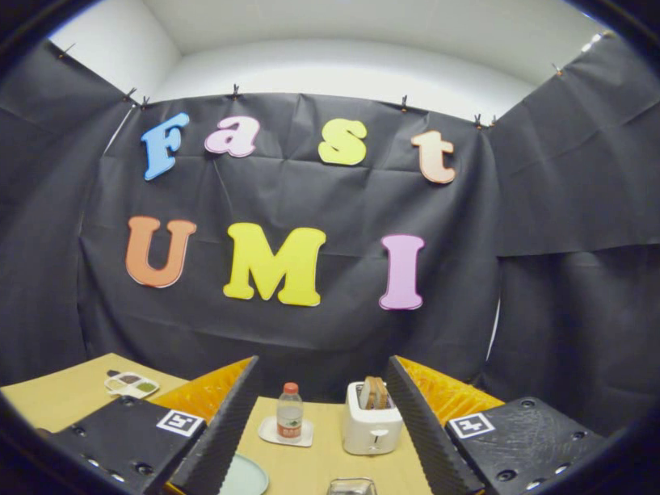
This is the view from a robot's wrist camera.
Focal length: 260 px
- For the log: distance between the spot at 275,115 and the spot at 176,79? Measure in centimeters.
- 94.8 cm.
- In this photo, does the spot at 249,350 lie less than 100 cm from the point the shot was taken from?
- Yes.
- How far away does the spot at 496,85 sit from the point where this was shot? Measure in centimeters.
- 111.9 cm.
